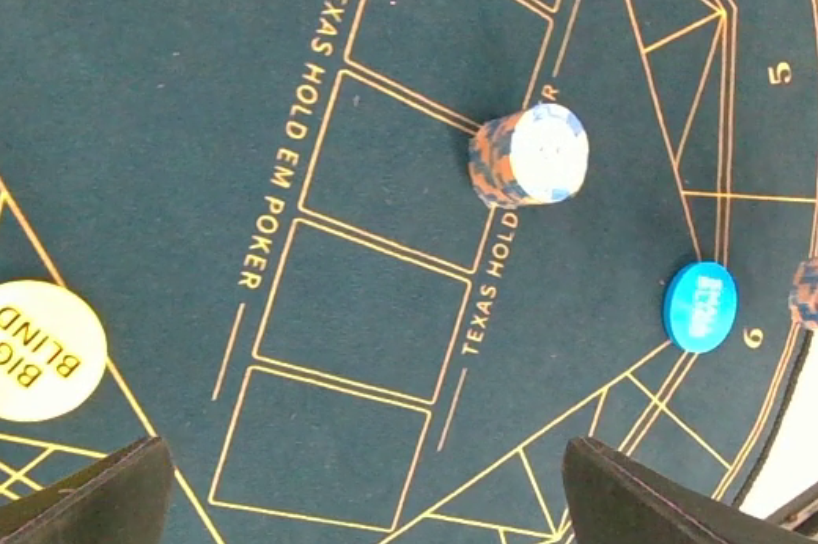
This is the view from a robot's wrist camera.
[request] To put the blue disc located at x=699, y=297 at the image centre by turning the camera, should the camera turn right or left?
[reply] Right.
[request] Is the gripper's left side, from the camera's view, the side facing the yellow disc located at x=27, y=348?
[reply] Yes.
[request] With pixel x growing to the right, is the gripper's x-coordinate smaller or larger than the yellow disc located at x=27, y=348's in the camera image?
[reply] Larger.
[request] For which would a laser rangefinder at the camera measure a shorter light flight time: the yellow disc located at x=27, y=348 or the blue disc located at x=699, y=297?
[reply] The yellow disc.
